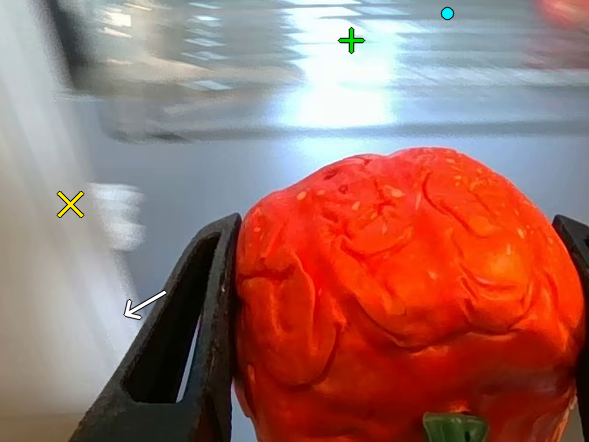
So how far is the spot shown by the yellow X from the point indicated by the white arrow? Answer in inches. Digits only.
8.5
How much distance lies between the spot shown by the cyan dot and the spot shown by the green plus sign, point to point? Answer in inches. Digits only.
3.5
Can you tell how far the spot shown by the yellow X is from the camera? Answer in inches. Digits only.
29.0
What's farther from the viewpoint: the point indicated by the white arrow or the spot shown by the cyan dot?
point indicated by the white arrow
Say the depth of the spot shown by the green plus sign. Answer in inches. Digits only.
20.4
